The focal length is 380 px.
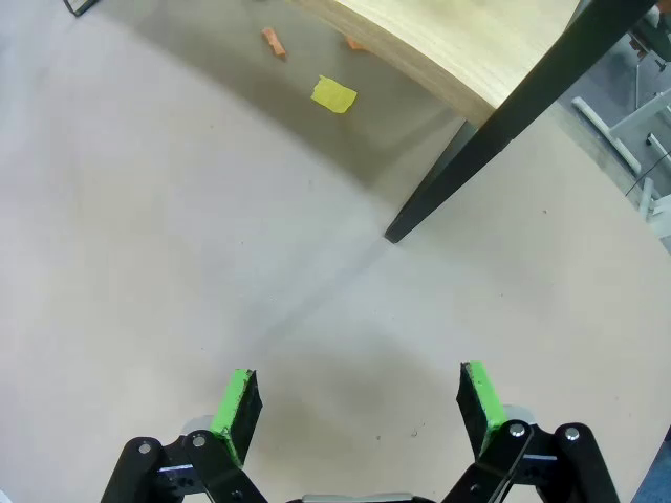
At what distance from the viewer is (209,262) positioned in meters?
0.252

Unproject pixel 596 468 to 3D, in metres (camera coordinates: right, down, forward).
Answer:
(0.065, 0.050, 0.065)

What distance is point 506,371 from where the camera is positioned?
235 mm

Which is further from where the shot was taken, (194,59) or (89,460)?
(194,59)

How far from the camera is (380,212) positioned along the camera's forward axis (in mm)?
255

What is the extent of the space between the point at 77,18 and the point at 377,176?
1.280 ft

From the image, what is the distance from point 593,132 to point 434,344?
126.9cm

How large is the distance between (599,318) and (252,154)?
28.9 cm

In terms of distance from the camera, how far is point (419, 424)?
9.06 inches

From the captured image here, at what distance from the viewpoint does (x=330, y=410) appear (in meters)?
0.234

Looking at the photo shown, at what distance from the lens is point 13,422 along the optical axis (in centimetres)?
23.5

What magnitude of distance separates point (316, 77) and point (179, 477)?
10.96 inches

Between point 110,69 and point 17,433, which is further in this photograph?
point 110,69

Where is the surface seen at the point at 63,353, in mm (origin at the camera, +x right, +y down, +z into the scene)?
(-204, 72, 244)

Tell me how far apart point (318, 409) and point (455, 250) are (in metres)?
0.139

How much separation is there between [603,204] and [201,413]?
34.5cm

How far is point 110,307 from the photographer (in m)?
0.249

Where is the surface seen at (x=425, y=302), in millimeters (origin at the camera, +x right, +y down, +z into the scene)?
(66, 26, 244)

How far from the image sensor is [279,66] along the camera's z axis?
278 mm

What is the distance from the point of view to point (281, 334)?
0.243 metres
